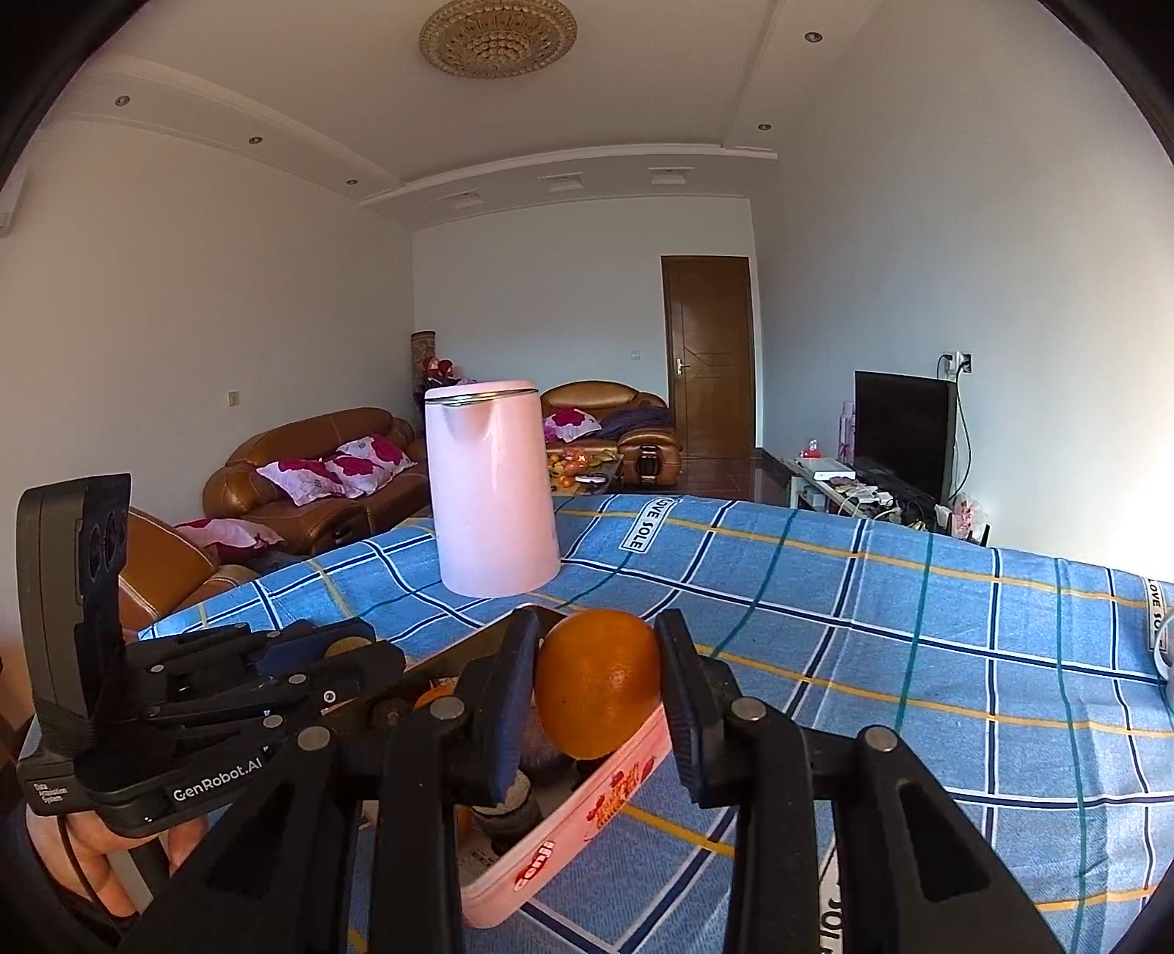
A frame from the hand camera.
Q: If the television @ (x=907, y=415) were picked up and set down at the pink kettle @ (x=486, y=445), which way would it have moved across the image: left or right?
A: left
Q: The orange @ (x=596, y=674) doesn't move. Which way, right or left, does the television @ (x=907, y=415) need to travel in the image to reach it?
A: left
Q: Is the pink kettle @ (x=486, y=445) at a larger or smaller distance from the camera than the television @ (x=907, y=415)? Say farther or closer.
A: closer
